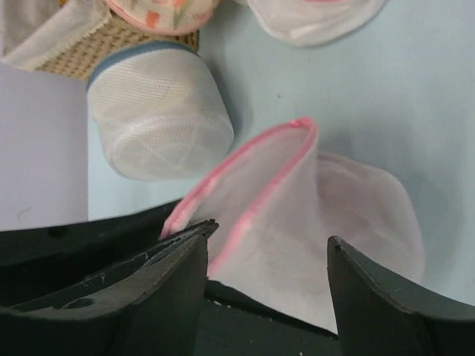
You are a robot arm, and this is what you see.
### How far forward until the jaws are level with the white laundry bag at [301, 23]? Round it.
Estimated 28 centimeters.

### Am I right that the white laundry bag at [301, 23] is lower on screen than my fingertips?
No.

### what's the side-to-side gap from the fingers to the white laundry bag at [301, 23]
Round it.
Probably 4 centimeters to the right.

